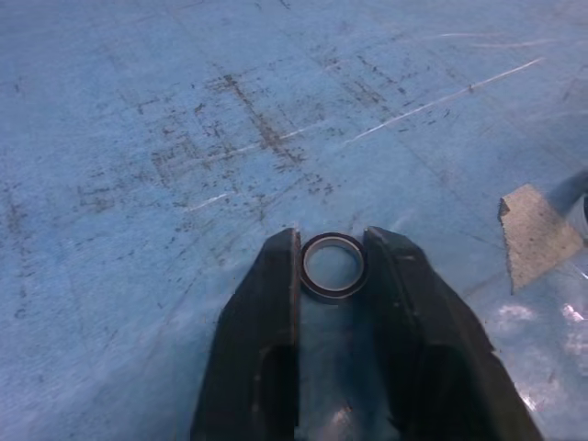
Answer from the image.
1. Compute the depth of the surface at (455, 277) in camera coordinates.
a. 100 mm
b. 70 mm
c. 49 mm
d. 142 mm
a. 100 mm
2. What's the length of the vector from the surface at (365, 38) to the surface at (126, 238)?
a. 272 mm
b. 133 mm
b. 133 mm
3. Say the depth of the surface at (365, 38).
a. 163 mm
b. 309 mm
a. 163 mm
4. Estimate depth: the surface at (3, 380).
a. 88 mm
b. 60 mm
a. 88 mm
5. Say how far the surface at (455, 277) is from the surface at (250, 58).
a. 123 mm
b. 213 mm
a. 123 mm
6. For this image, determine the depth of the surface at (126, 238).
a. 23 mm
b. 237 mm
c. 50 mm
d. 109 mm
d. 109 mm
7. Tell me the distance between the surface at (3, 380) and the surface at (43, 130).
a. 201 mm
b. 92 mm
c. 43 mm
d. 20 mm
b. 92 mm
